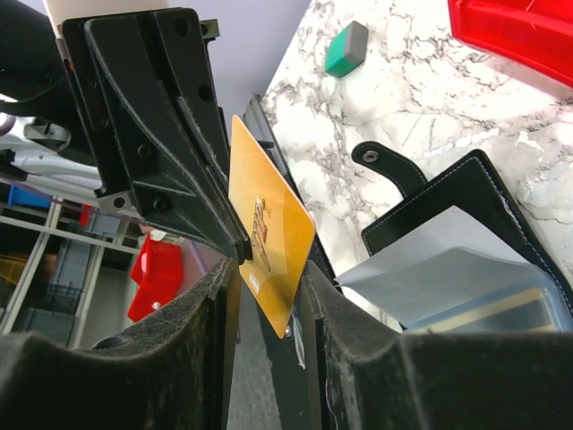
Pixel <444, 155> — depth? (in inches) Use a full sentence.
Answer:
From the lens, pixel <444, 155> is about 10.8 in away.
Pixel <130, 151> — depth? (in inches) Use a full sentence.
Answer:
From the lens, pixel <130, 151> is about 7.6 in away.
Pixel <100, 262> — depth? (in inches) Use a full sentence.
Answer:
From the lens, pixel <100, 262> is about 97.8 in away.
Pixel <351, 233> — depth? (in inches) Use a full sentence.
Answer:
From the lens, pixel <351, 233> is about 13.6 in away.
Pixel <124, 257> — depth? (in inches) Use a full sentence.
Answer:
From the lens, pixel <124, 257> is about 100.2 in away.
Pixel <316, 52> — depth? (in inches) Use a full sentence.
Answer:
From the lens, pixel <316, 52> is about 20.6 in away.
